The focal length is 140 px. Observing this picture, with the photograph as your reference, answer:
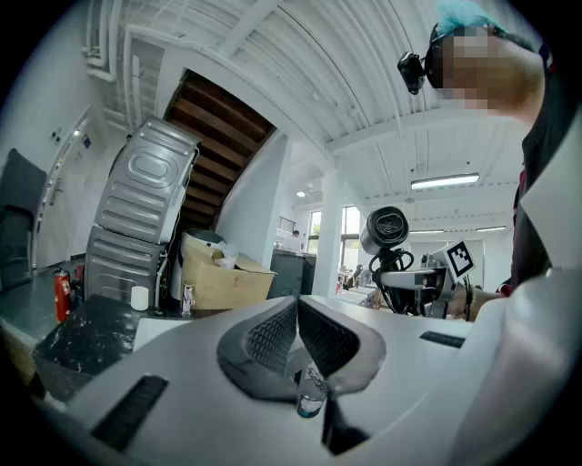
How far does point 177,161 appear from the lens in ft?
2.448

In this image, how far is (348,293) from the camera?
211.9cm

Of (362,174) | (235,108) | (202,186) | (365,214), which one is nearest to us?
(235,108)

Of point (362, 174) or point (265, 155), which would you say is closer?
point (265, 155)

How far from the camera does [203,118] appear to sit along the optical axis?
1.132m

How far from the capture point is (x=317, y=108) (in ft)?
4.233

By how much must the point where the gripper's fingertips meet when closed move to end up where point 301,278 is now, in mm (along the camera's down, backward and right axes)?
(557, -1606, 111)

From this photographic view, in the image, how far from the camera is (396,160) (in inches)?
67.74

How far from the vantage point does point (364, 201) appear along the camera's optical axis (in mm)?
2981

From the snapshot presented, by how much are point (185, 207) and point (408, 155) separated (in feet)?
11.709

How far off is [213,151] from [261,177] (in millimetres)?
735

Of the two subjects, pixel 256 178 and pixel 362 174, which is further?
pixel 362 174

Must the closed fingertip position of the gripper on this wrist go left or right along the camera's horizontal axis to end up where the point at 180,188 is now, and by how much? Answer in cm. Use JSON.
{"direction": "left", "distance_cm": 86.4}

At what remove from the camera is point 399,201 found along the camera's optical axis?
2474mm

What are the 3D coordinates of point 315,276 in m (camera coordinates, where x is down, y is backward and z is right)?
(0.601, -1.753, 0.302)

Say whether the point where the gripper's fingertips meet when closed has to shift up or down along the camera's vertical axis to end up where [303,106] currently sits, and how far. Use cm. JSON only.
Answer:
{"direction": "up", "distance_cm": 152.7}

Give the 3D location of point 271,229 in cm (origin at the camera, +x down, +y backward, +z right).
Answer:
(-1.0, -128.9, -19.6)

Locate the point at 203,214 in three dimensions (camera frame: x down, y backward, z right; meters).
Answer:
(-0.296, -2.211, -1.596)

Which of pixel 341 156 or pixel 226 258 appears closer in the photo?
pixel 226 258

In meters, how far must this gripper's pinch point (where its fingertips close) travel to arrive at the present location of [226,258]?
0.907

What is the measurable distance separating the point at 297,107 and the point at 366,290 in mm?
3172

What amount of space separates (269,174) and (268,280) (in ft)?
3.898

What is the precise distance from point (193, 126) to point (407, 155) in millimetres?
2928

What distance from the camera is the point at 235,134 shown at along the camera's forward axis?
1.443 m

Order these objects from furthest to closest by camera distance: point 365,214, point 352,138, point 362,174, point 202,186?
point 365,214 > point 362,174 > point 202,186 > point 352,138

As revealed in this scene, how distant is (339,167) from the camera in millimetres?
1958

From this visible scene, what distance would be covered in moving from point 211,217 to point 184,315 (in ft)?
7.066
